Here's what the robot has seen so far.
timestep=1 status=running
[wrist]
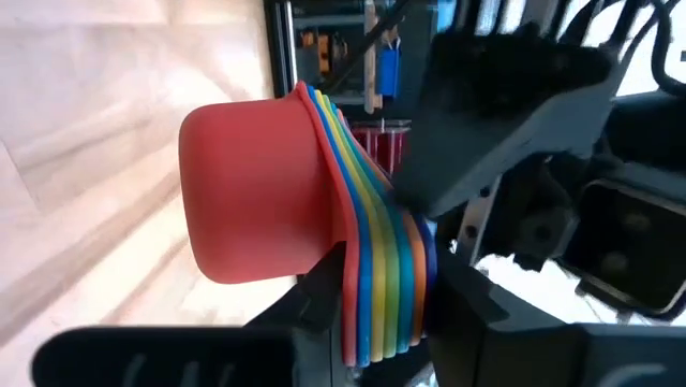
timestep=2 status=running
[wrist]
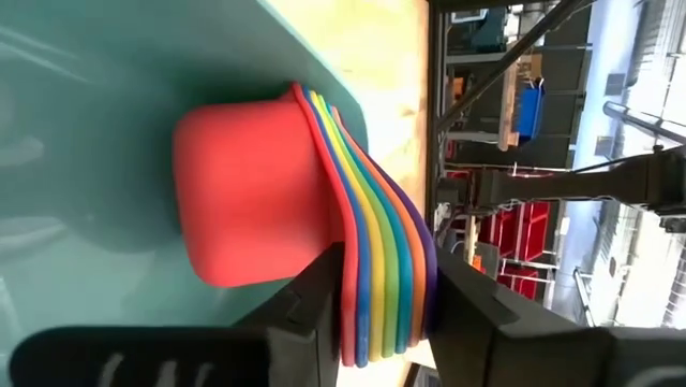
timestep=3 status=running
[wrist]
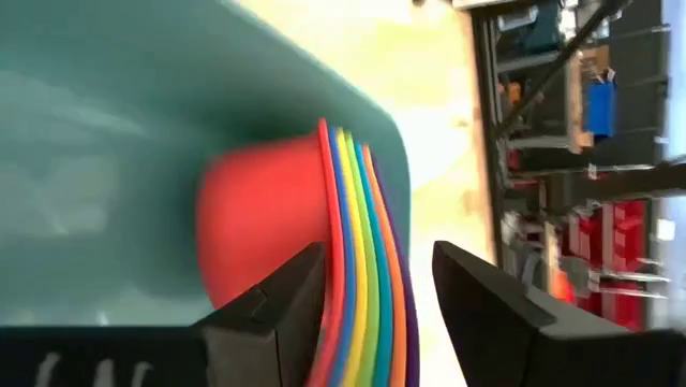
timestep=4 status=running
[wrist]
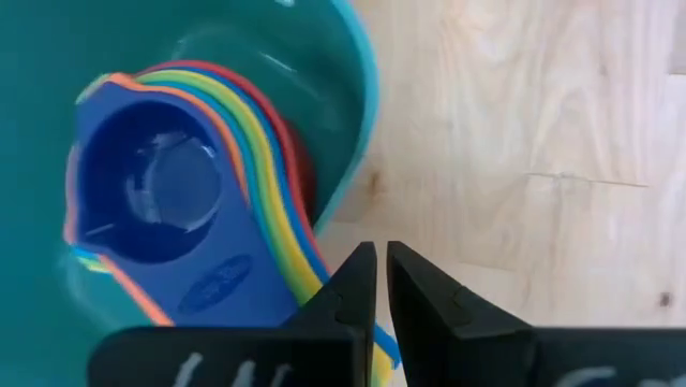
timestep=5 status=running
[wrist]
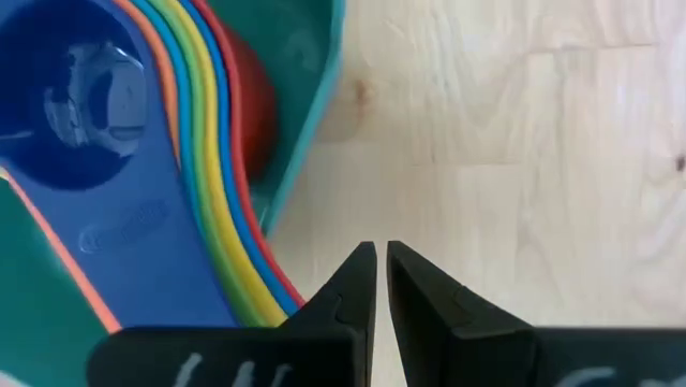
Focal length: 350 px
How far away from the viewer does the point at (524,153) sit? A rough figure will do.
About 6 inches
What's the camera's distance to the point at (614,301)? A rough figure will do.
About 6 inches
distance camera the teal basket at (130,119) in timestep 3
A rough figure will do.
About 6 inches
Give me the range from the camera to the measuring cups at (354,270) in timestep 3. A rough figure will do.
About 4 inches
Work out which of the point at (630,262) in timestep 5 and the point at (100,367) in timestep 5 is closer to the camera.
The point at (100,367) in timestep 5
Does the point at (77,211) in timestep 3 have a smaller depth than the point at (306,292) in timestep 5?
Yes
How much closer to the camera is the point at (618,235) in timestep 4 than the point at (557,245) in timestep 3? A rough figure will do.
124 inches
